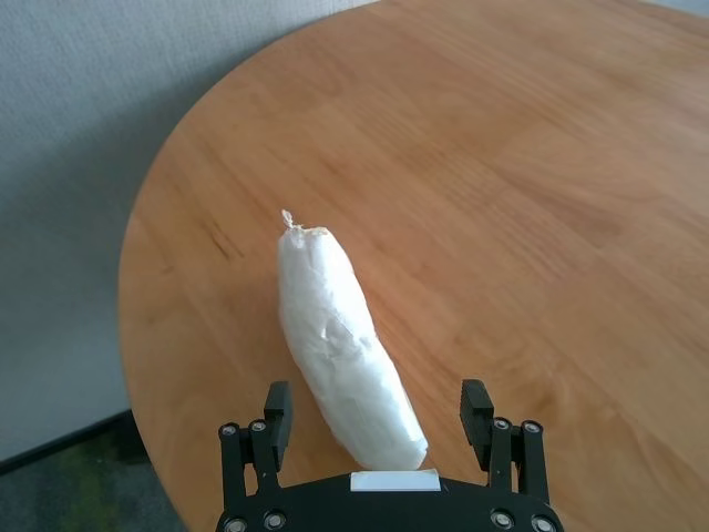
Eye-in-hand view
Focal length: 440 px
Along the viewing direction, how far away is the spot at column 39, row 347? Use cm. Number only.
66
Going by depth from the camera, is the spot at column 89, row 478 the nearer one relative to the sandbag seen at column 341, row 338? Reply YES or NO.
NO.
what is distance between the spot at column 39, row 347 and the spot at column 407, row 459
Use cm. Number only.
69
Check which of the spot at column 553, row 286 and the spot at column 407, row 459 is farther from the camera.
spot at column 553, row 286
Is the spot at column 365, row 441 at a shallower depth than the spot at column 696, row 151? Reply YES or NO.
YES.
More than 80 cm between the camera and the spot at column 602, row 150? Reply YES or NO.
NO.
